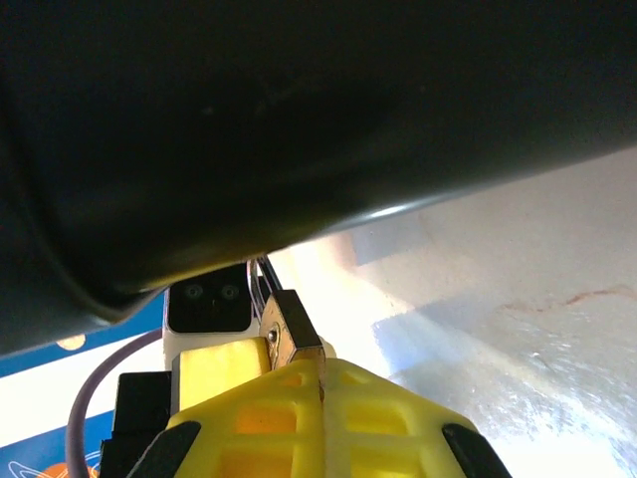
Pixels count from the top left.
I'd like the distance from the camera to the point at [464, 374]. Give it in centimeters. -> Approximately 13.2cm.
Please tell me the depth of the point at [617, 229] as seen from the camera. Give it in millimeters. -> It's 60mm away.
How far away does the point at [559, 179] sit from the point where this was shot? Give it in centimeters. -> I'd estimate 6.8cm.
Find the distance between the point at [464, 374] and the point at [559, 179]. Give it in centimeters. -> ~8.6cm
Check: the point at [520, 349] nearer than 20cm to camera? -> yes
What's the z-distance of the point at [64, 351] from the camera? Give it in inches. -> Roughly 28.3in from the viewpoint.
